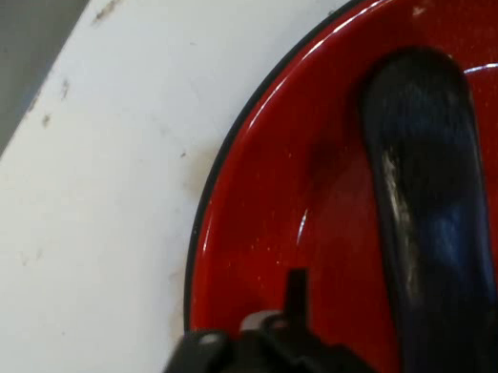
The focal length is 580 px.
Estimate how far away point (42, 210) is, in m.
0.251
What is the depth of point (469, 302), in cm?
18.9
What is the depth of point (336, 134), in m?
0.223
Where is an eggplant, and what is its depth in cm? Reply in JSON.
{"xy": [429, 219], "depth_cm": 19.2}
